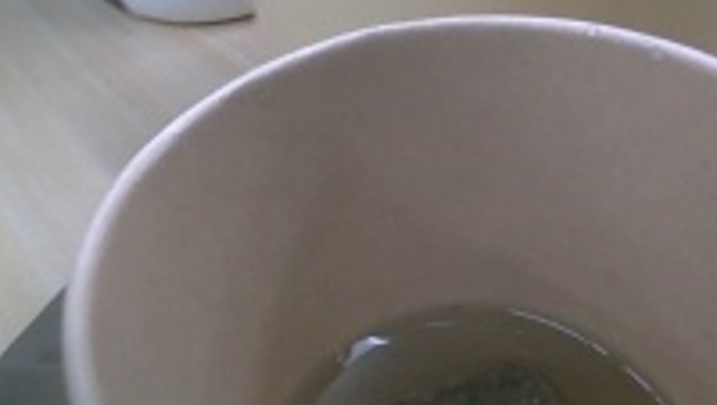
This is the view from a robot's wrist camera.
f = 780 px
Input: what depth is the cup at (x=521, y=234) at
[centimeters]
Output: ~12.3 cm
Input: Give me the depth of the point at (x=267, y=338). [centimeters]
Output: ~11.2 cm
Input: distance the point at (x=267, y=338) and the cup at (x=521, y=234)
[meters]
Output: ~0.043 m
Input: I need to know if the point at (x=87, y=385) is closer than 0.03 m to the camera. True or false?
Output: false
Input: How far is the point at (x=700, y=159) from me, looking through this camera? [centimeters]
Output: ~9.1 cm
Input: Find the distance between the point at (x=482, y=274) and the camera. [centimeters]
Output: ~13.3 cm
